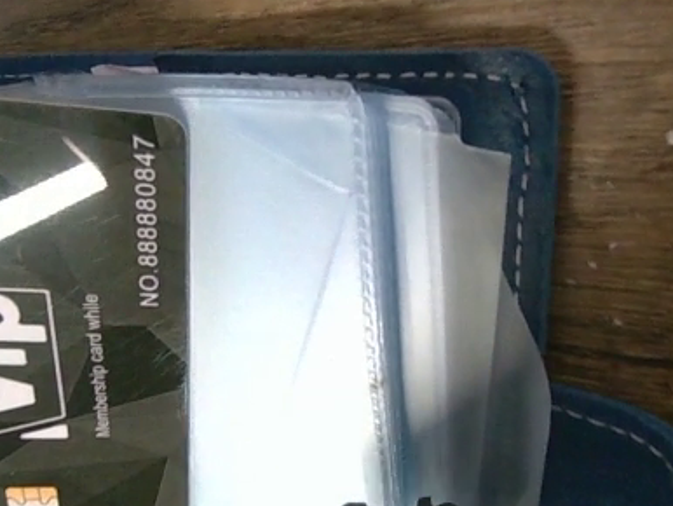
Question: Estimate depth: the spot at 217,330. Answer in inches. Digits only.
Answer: 4.0

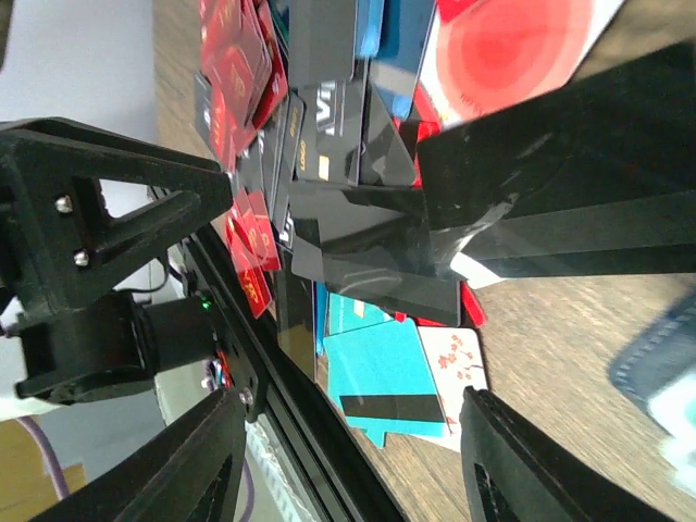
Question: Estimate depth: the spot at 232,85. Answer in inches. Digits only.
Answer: 10.6

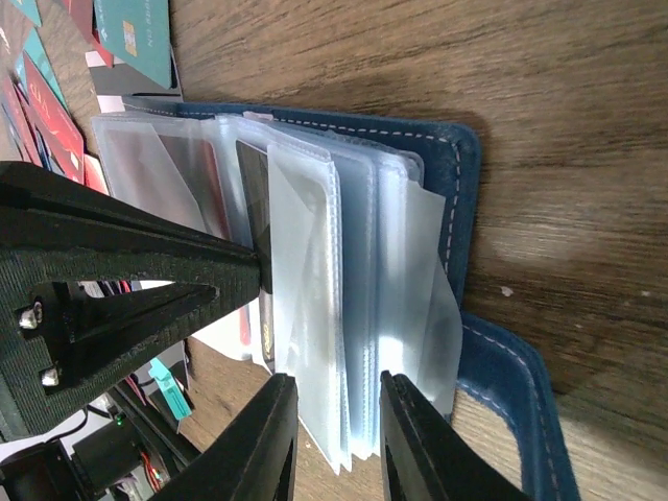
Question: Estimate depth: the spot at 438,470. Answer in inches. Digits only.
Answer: 2.2

